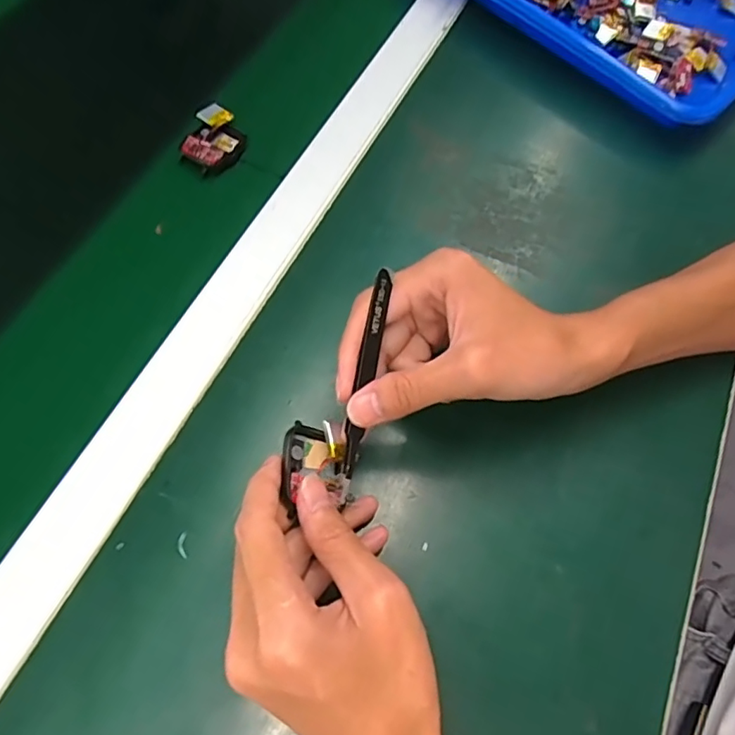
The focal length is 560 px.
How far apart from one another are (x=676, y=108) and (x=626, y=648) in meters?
0.382

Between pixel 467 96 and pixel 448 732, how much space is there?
449 mm

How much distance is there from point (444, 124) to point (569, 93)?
131 mm

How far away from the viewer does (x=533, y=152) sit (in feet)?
1.438

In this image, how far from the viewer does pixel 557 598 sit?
0.299 meters

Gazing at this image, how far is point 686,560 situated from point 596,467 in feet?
0.220

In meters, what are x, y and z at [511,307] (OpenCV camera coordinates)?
(0.071, -0.030, 0.274)

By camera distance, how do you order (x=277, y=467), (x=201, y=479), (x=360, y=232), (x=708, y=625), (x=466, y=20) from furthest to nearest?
(x=466, y=20)
(x=708, y=625)
(x=360, y=232)
(x=201, y=479)
(x=277, y=467)

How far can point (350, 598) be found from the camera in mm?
235

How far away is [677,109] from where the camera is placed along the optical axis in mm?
423

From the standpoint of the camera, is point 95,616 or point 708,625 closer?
point 95,616

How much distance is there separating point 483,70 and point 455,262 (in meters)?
0.296

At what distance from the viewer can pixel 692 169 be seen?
1.464 feet

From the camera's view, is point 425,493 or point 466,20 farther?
point 466,20

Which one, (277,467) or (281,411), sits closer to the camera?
(277,467)

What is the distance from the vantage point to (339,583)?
0.242m

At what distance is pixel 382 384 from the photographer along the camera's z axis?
0.896 ft

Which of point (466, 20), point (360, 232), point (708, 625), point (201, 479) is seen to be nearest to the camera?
point (201, 479)

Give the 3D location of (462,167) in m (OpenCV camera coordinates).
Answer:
(0.073, -0.154, 0.429)

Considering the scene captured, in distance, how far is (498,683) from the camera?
27.9 centimetres

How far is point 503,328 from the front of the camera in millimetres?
265

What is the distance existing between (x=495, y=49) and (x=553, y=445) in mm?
372

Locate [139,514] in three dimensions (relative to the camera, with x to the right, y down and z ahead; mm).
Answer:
(-125, 81, 304)
